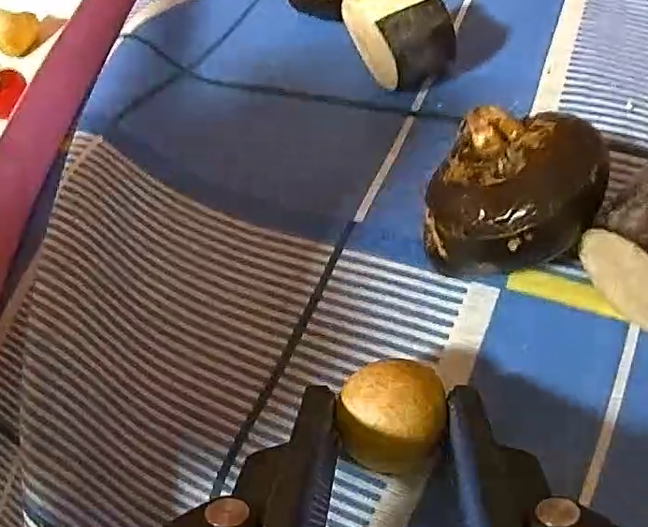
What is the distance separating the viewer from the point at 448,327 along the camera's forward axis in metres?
0.14

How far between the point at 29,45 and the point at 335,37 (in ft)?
0.67

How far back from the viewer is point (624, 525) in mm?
98

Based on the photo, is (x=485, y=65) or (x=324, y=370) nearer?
(x=324, y=370)

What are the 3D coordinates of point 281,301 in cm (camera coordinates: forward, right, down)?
(15.4, -1.1, 1.0)

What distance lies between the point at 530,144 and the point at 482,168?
12mm

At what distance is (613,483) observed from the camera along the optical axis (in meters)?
0.10

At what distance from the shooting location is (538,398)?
11.9 cm

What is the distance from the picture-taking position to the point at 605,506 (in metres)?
0.10

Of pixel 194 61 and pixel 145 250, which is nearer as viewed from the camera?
pixel 145 250

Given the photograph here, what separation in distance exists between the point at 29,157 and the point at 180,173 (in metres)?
0.07

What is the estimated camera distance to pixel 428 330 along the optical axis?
0.449 feet

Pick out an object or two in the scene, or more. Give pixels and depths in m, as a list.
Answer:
- small brown fruit (391,413): 0.108 m

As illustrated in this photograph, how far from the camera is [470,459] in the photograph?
0.09 meters

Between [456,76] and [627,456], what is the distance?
0.13 meters

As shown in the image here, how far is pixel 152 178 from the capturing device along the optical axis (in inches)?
7.17

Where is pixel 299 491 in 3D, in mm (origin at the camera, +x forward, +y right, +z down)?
(85, -4, 35)

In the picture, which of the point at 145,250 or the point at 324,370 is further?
the point at 145,250
